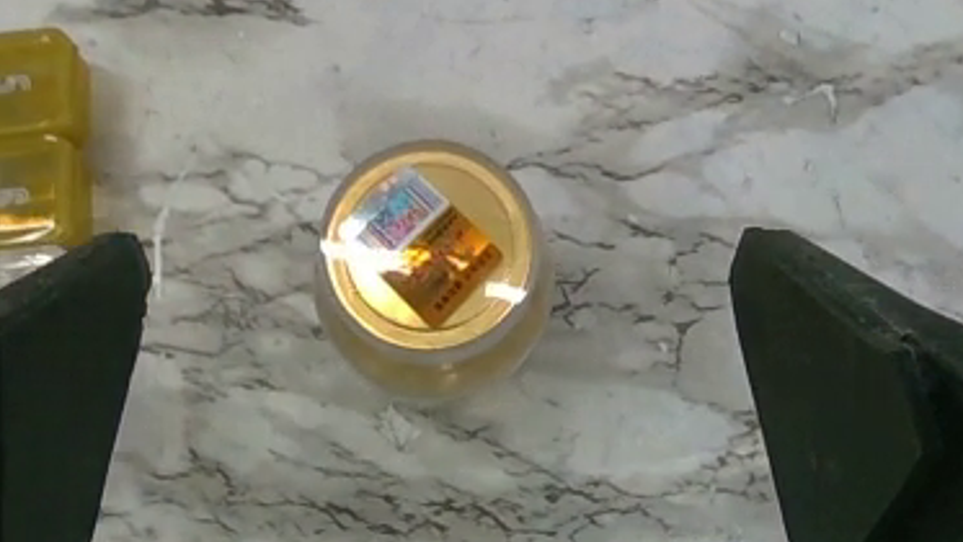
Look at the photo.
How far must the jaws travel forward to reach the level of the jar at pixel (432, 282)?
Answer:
1.1 centimetres
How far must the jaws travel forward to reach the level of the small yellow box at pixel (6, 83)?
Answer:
9.5 centimetres
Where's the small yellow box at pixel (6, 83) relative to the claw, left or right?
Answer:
left
